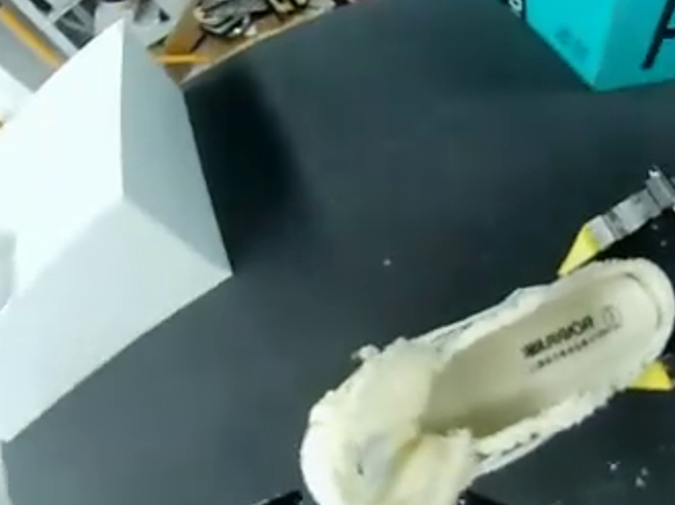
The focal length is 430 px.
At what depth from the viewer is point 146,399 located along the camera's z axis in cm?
34.0

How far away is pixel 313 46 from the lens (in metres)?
0.462

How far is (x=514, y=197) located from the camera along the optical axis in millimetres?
318

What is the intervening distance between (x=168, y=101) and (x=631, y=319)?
46.1 centimetres

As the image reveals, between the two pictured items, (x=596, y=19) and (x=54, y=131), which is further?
(x=54, y=131)

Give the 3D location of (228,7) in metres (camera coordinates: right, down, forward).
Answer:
(-0.438, -0.980, 1.464)

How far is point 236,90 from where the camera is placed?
0.465 metres

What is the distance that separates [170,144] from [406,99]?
0.712 ft

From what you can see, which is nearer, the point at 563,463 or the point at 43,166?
the point at 563,463

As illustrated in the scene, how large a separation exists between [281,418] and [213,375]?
0.070 meters

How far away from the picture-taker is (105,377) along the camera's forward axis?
1.195 feet

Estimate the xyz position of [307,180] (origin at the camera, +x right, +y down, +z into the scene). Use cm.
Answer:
(-2.6, -6.4, 37.8)

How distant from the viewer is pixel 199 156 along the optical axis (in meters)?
0.435

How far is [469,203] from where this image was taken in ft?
1.071

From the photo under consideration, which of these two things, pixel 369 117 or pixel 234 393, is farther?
pixel 369 117

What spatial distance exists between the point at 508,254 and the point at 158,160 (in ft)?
0.908

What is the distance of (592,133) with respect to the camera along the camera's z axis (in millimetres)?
323
